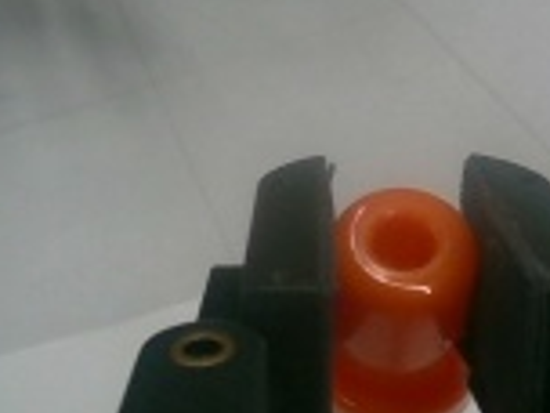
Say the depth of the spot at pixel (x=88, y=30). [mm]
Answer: 290 mm
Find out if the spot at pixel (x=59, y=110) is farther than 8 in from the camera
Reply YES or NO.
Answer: YES
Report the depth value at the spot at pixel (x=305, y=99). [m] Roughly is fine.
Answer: 0.25 m
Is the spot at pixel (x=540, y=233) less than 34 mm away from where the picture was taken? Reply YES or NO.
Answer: NO
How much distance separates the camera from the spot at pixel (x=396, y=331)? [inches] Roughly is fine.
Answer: 3 in
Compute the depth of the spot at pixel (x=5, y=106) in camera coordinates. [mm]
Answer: 263 mm
